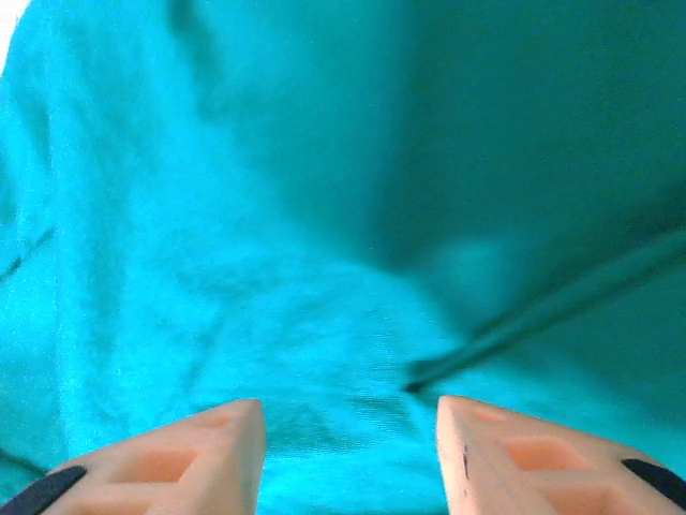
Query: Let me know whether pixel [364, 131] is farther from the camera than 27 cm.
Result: No
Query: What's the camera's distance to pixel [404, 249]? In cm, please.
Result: Close to 12.0 cm.
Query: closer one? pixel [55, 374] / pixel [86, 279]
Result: It looks like pixel [86, 279] is nearer.
